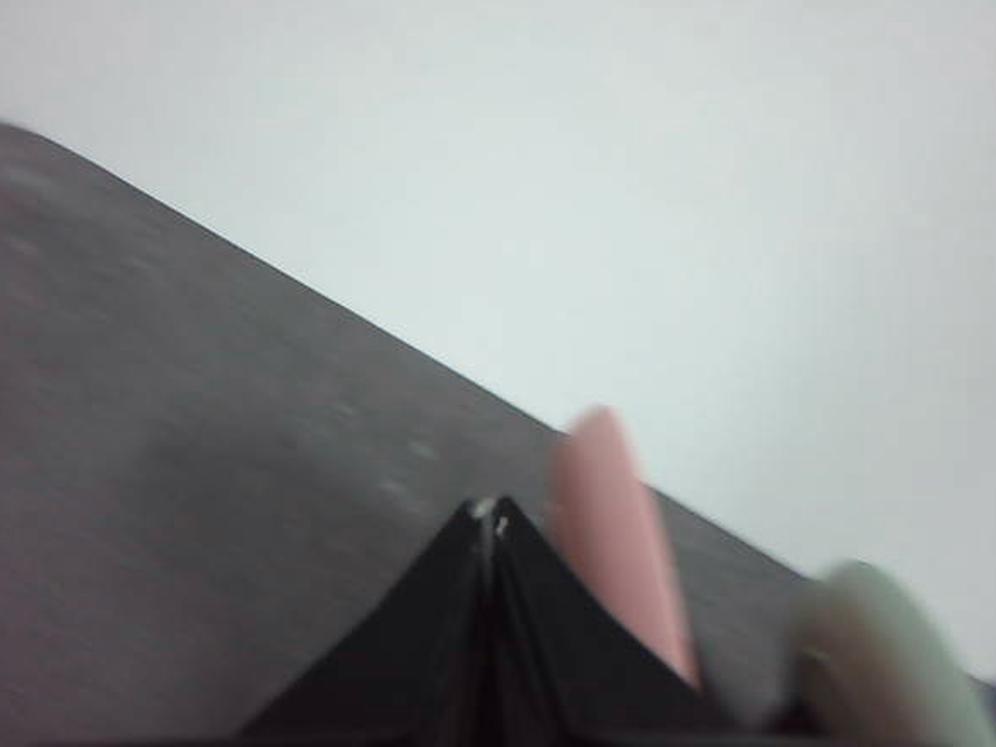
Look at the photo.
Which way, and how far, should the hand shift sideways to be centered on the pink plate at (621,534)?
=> right by 4.2 cm
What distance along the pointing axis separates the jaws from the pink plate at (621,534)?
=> roughly 11.0 cm
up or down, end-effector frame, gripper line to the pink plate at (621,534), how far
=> down by 7.8 cm
